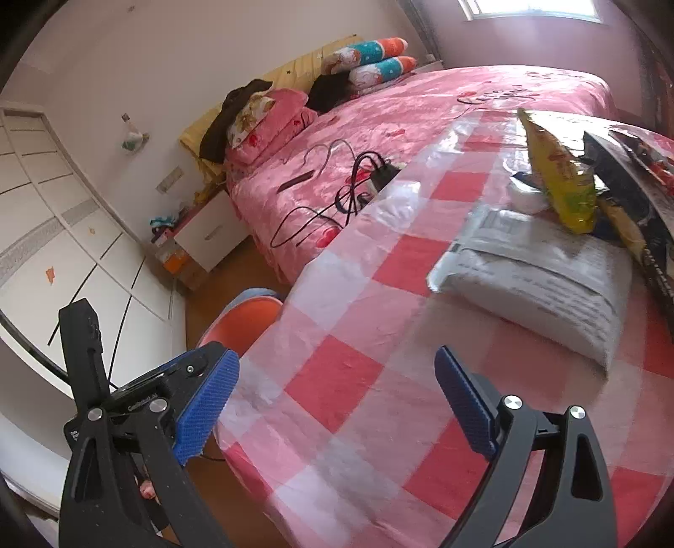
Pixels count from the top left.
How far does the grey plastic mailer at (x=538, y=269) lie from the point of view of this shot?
11.9 centimetres.

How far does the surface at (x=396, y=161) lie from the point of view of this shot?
57.6 centimetres.

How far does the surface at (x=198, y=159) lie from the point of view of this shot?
163.5 centimetres.

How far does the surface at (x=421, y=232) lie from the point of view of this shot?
22.4 centimetres.

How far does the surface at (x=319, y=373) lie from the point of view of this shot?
17.7 centimetres.

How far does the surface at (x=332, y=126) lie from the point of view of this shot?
119.3 centimetres.

